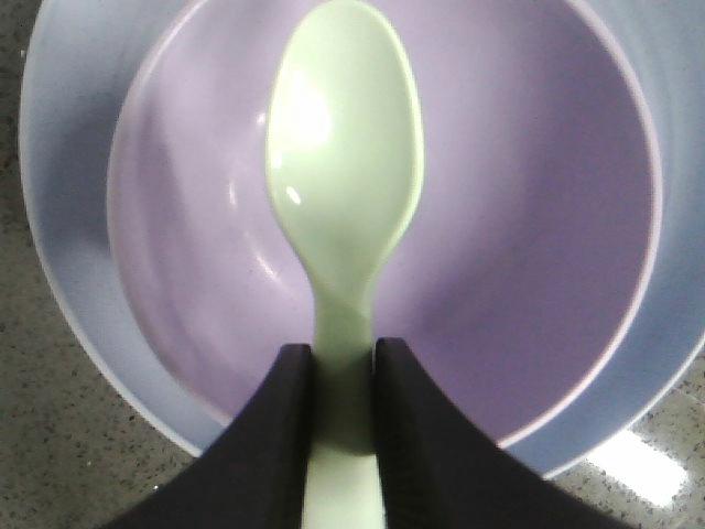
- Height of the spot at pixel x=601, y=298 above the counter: 5.2 centimetres.
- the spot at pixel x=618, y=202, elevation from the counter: 5.2 centimetres.
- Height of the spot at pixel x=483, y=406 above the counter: 4.8 centimetres.
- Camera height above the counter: 18.9 centimetres.
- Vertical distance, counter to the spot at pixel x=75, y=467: 0.0 centimetres.
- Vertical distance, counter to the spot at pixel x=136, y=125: 5.7 centimetres.
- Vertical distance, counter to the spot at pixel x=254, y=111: 2.3 centimetres.
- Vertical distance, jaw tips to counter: 7.3 centimetres.
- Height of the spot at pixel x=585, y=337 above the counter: 5.3 centimetres.
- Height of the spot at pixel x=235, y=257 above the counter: 2.1 centimetres.
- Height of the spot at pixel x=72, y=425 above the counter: 0.0 centimetres.
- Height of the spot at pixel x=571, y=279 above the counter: 4.2 centimetres.
